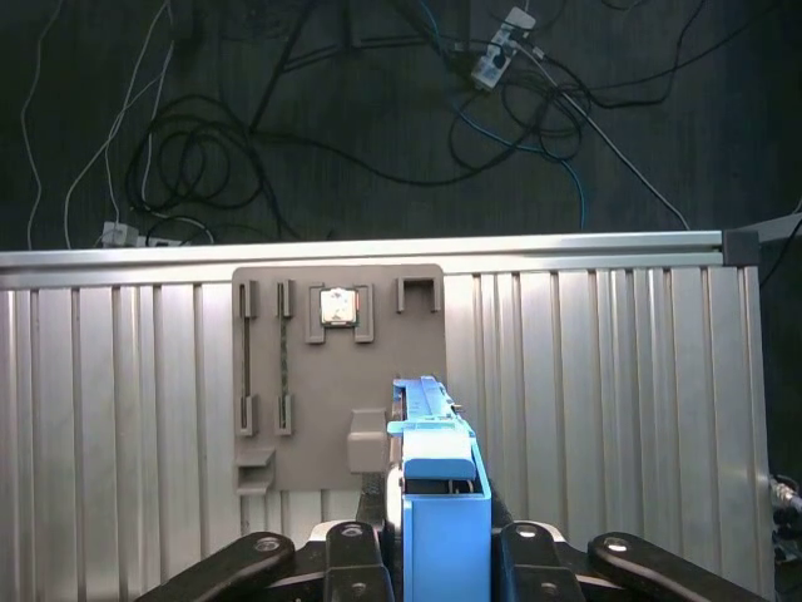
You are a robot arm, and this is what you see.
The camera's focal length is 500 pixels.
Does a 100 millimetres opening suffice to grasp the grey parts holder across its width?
No
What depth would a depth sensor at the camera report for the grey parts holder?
About 473 millimetres
